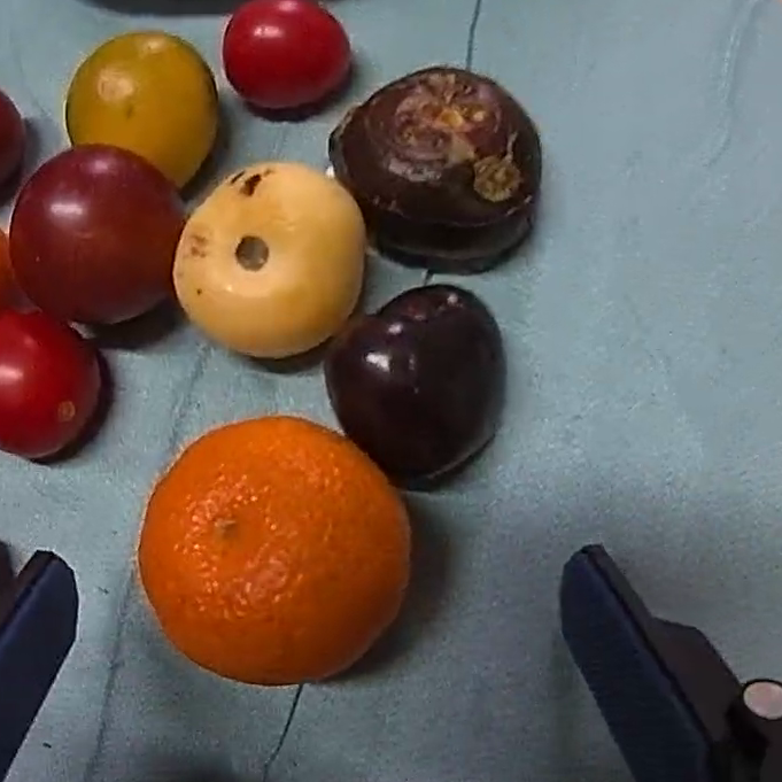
Can the hand, opened 95 mm, get around the orange at pixel x=275, y=539?
Answer: Yes
What's the distance to the dark purple round fruit at pixel x=416, y=378 from the camera position (millimetres)? Leave out the unit.
Answer: 114
